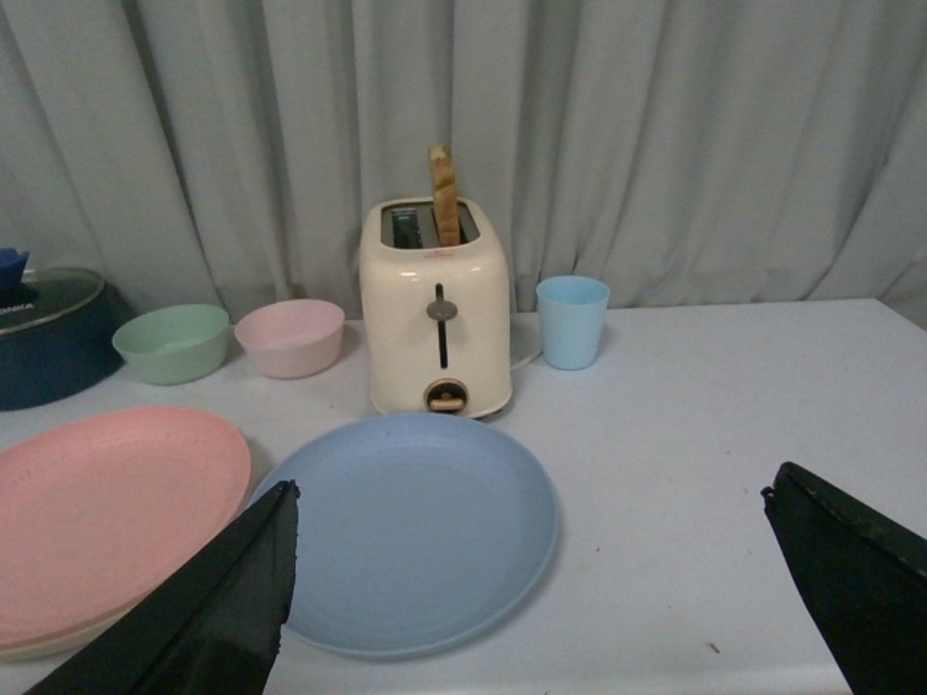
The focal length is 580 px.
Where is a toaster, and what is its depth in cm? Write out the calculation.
Pixel: (432, 297)
Edge pixels: (362, 311), (508, 306)
Size in pixels = sqrt((508 - 362)^2 + (311 - 306)^2) = 146 px
Actual size ≈ 12.6 cm
Distance = focal length * actual size / size in pixels = 580 * 12.6 / 146 = 50.1 cm
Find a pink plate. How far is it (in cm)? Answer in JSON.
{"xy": [113, 498], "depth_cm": 46.5}
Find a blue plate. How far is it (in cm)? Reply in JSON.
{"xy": [429, 510], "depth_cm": 44.7}
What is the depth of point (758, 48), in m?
0.569
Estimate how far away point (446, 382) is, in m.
0.503
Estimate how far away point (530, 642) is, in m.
0.354
